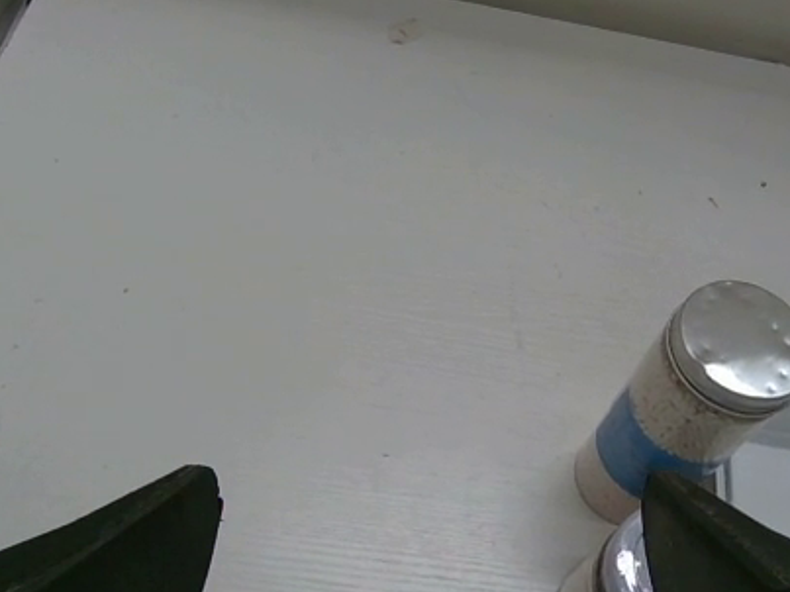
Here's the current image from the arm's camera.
the white-lidded jar at (728, 363) real width (inches): 2.1
camera depth of the white-lidded jar at (728, 363) (inches): 11.7
